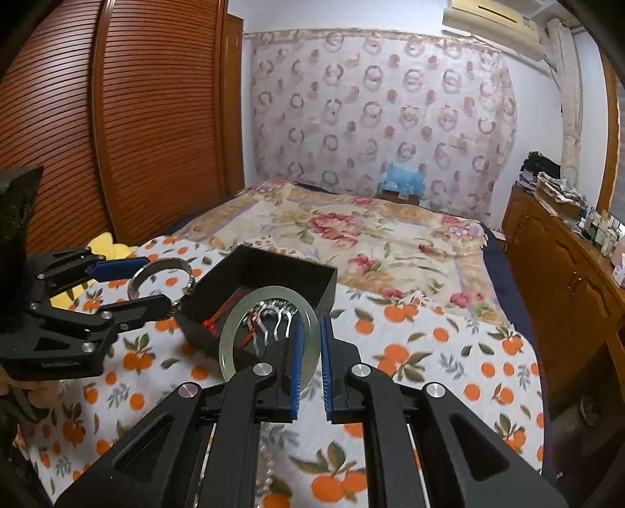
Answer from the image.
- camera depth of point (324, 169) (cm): 201
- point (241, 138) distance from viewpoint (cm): 197
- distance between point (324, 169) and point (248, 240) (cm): 135
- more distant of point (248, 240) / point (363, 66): point (363, 66)
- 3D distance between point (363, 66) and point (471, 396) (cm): 210
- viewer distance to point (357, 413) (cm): 7
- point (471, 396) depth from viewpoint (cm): 18
